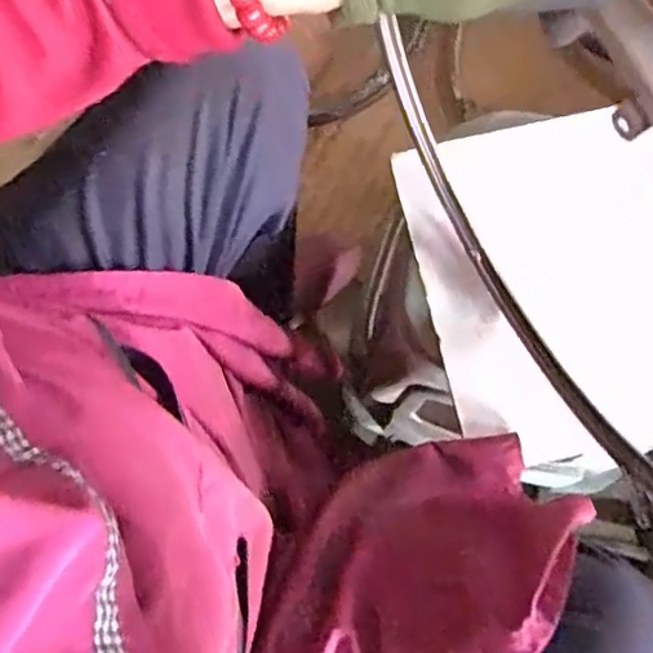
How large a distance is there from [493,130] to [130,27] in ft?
1.507

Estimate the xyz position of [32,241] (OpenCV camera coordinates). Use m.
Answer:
(-0.194, -0.057, 0.493)

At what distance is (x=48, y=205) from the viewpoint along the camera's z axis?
49.4 cm

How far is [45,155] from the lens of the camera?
0.492 meters

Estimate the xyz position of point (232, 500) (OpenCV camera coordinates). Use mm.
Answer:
(-53, 98, 431)

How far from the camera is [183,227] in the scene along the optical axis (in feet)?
1.699

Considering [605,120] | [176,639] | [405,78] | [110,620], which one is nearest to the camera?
[110,620]

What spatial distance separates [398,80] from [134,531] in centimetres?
37.4

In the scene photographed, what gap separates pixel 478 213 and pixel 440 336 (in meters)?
0.132

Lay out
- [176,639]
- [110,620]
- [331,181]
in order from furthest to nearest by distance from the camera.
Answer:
1. [331,181]
2. [176,639]
3. [110,620]

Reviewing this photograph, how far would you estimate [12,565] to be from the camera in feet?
0.742

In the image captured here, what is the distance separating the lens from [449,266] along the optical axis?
623mm

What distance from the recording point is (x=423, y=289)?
2.031 ft

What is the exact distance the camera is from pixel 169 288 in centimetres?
50.9

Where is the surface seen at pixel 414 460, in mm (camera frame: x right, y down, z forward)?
(67, 99, 559)

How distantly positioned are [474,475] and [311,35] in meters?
0.718

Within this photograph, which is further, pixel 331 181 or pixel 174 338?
pixel 331 181

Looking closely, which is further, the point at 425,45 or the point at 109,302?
the point at 425,45

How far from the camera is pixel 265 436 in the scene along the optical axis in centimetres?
63.5

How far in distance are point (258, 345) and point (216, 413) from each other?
0.096 m

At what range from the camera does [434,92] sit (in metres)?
1.021

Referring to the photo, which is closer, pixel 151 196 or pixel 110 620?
pixel 110 620

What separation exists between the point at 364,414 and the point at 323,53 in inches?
20.83
